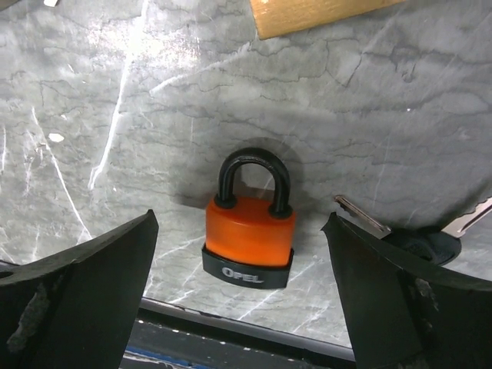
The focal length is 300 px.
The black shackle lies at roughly 13 cm from the camera.
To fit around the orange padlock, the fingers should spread 4 cm.
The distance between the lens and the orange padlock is 14 cm.
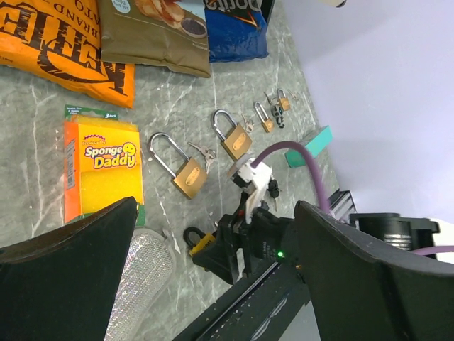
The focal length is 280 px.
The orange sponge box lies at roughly 30 cm from the camera.
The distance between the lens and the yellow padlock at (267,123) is 63 cm.
